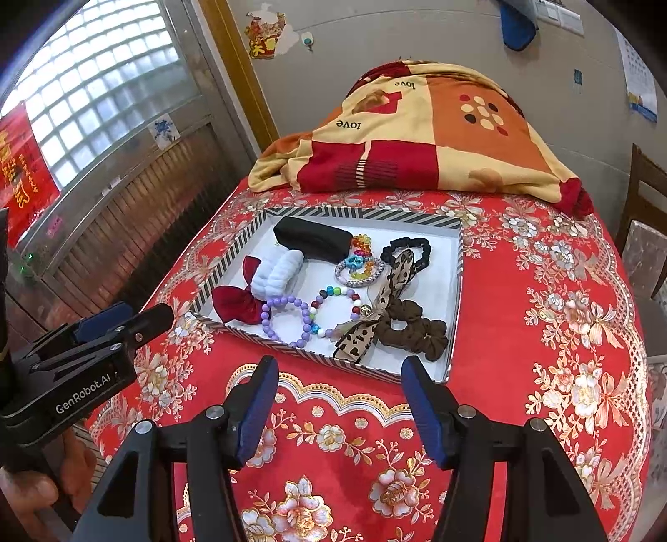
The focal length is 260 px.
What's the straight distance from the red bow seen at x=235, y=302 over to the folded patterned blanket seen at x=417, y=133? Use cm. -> 44.5 cm
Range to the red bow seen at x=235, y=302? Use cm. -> 31.2 cm
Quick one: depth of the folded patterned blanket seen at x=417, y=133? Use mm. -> 411 mm
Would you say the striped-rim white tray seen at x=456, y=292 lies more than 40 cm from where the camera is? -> no
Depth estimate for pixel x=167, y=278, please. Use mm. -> 451 mm
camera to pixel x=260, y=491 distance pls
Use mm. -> 195 mm
